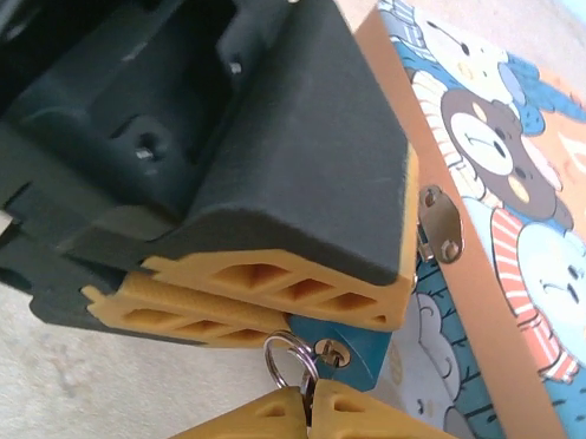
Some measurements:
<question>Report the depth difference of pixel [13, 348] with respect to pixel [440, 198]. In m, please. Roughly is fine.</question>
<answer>0.03</answer>
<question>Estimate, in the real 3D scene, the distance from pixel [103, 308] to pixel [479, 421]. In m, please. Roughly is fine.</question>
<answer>0.09</answer>
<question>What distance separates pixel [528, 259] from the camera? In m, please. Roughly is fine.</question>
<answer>0.13</answer>
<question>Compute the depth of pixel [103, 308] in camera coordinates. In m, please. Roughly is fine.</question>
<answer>0.08</answer>
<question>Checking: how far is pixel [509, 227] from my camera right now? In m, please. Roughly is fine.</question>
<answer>0.13</answer>
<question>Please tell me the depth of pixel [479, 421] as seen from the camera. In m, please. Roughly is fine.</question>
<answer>0.11</answer>
